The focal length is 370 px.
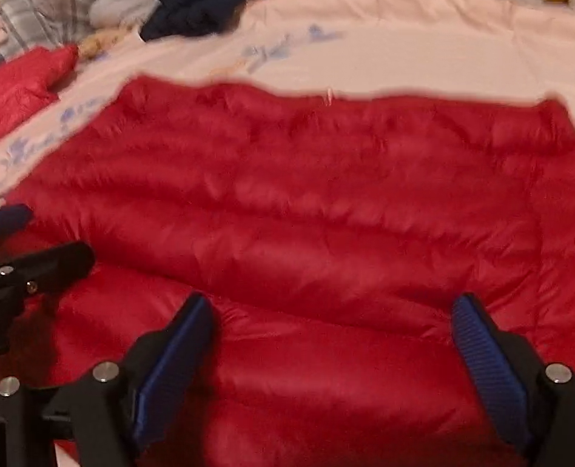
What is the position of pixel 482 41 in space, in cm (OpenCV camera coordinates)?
(28.9, -28.7, 45.1)

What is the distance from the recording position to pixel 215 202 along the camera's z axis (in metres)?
0.15

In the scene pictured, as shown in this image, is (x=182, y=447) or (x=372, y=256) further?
(x=372, y=256)

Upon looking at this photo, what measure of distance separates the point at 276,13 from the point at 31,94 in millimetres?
512

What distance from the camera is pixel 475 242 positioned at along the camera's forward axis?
0.12m

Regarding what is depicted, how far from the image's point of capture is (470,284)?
113mm

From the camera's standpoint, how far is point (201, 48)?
62.2 cm

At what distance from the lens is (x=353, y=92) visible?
384 millimetres

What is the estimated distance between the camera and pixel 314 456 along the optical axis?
92 mm

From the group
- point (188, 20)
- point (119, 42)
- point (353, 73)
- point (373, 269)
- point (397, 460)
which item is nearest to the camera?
point (397, 460)

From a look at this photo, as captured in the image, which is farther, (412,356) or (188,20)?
(188,20)

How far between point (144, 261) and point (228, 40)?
2.026 ft

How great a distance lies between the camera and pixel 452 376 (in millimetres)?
98

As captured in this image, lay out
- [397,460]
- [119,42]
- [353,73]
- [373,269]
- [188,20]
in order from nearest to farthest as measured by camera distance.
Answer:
[397,460] < [373,269] < [353,73] < [188,20] < [119,42]

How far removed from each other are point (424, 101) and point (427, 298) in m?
0.15

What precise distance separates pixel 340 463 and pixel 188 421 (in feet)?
0.15

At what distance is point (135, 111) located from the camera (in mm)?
284

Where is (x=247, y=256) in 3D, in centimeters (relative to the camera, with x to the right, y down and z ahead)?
(-1.4, 0.8, 12.8)

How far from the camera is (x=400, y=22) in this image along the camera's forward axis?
1.789ft

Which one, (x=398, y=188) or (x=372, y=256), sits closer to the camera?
(x=372, y=256)

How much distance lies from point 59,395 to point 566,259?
0.17m

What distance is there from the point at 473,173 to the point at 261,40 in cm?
55.9

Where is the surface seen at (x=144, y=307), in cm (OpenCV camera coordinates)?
(-5.4, 2.8, 13.2)
